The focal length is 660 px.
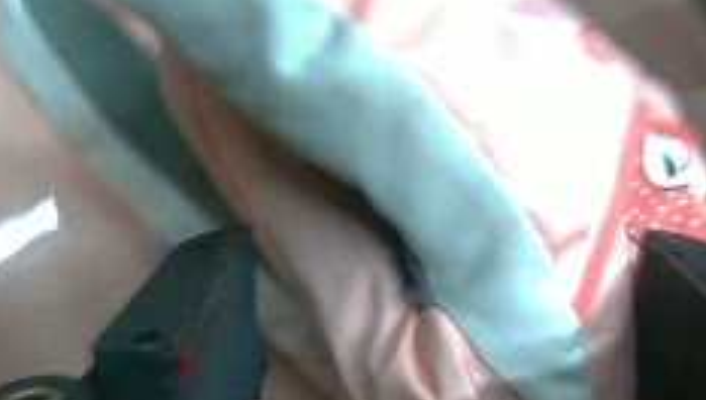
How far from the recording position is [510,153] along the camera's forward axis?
8.9 centimetres

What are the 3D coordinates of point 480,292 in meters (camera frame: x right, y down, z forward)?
(0.017, 0.012, 0.087)

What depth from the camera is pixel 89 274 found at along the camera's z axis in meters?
0.166

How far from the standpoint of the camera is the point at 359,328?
93 mm

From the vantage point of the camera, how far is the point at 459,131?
84 mm

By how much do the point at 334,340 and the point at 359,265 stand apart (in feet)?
0.038

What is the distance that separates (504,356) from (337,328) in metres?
0.024

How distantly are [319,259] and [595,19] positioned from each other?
5.10 inches

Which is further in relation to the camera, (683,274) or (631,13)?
(631,13)

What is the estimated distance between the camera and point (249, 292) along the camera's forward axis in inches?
3.83

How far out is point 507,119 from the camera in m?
0.102

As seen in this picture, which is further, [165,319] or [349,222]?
[349,222]

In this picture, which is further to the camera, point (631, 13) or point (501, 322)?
point (631, 13)

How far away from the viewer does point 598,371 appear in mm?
88

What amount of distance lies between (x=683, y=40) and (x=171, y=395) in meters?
0.154

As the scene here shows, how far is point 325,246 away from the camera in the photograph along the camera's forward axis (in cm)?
9.6

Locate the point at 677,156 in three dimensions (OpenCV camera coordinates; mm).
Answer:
(52, -7, 104)

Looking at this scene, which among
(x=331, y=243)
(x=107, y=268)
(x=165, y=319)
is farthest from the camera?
(x=107, y=268)

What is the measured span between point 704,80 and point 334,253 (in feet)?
0.392

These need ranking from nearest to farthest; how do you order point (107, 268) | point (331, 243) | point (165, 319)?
point (165, 319), point (331, 243), point (107, 268)

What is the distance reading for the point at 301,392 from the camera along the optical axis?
0.169 m

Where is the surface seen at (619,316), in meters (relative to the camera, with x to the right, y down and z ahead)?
(0.038, 0.017, 0.091)
